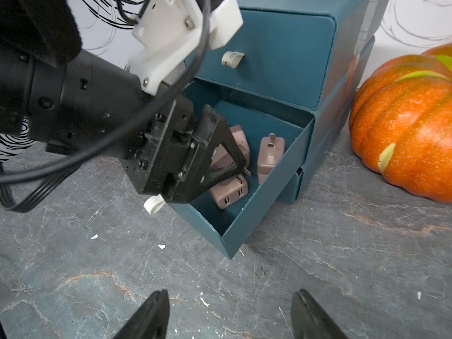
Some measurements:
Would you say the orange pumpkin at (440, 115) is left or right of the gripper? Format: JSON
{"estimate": "right"}
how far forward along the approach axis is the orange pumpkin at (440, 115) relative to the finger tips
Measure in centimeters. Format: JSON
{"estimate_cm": 17}
